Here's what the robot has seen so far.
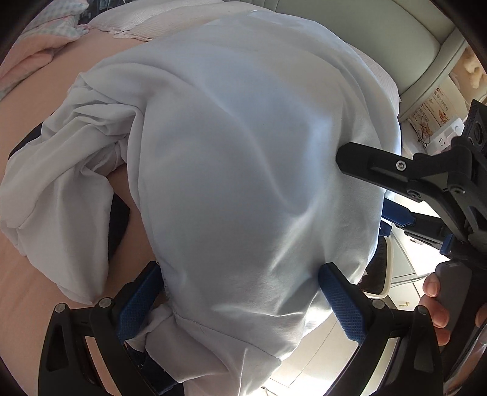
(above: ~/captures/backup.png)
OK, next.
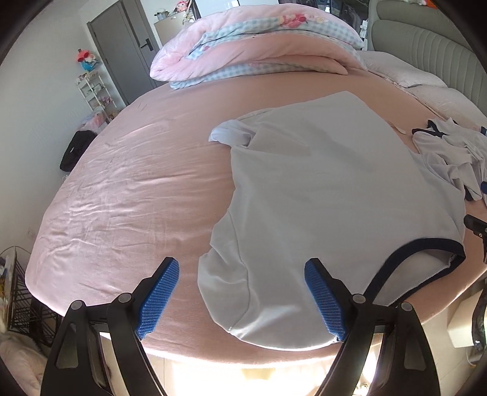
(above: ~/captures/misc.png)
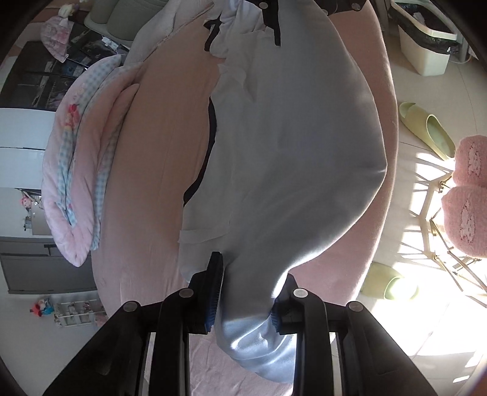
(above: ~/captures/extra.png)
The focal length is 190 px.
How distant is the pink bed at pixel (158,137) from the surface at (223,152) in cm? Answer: 24.9 centimeters.
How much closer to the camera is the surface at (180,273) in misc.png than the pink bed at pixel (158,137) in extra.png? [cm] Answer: 17.1 centimeters.
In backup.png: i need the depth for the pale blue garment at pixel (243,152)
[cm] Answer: 8.5 centimeters.
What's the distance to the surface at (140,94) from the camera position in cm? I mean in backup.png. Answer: 9.0 centimeters.
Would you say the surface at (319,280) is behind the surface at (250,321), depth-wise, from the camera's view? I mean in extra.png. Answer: Yes.
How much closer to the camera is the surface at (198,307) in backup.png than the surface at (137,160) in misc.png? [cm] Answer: 31.5 centimeters.
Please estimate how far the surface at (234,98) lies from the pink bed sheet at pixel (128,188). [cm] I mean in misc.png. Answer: 40.4 centimeters.
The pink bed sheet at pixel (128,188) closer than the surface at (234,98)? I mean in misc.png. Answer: Yes.
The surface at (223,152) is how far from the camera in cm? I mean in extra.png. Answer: 21.4 centimeters.
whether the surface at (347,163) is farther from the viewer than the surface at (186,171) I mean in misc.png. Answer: No.
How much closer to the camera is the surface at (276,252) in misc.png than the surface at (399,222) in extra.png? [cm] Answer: 23.4 centimeters.
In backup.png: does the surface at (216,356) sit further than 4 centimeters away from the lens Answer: Yes.
